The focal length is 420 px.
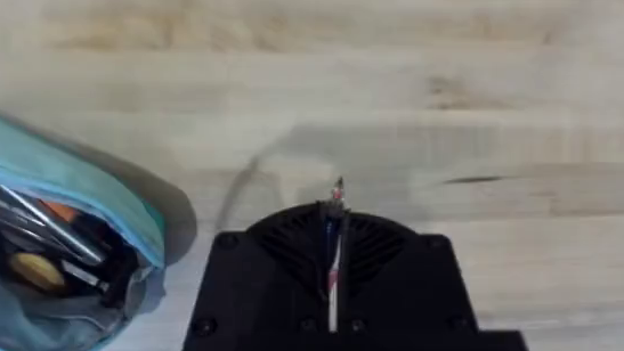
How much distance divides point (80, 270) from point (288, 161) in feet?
0.55

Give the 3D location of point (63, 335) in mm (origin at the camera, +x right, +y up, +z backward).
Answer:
(-151, -97, -259)

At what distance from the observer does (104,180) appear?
0.27 m

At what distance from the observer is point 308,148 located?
13.28 inches

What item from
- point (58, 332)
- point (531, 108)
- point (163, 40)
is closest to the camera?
point (58, 332)

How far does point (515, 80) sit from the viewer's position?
0.35 metres

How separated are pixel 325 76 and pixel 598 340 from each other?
332mm

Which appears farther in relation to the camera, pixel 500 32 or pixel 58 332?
pixel 500 32

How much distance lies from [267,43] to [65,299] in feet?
0.77

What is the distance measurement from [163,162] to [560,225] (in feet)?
1.10

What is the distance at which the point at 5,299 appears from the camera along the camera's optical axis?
0.848 feet

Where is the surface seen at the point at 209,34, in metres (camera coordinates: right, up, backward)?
(-0.080, 0.110, -0.329)

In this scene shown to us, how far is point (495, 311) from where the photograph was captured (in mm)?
350

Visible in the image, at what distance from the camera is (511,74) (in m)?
0.35

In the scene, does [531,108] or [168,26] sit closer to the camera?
[168,26]

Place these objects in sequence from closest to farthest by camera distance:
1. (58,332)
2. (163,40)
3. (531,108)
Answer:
(58,332)
(163,40)
(531,108)

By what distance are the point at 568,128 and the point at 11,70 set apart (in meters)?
0.45

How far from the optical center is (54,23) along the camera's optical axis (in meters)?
0.32

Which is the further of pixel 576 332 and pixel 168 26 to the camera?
pixel 576 332

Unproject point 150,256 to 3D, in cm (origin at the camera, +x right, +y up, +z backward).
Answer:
(-9.9, -5.0, -26.1)

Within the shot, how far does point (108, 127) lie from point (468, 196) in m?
0.29

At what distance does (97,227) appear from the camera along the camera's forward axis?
11.72 inches

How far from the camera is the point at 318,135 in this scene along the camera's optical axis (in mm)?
338
